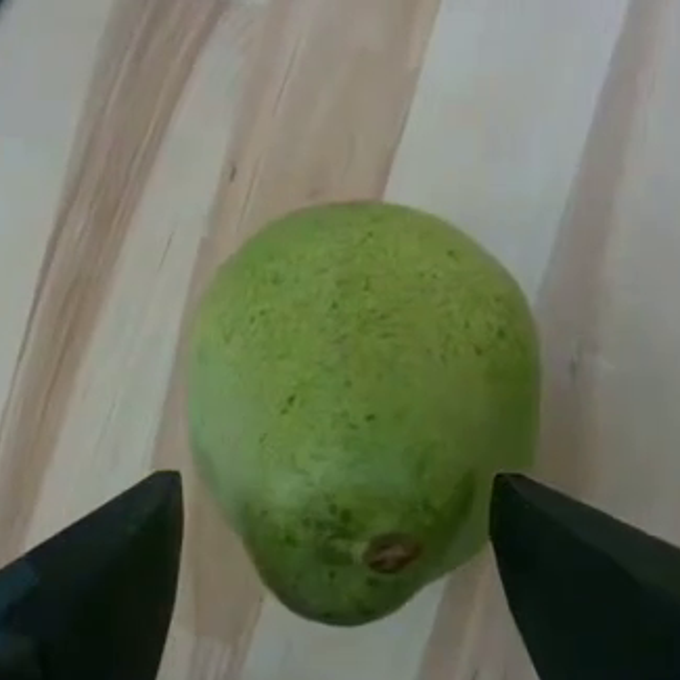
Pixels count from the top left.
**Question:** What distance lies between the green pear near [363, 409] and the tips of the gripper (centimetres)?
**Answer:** 2.0 centimetres.

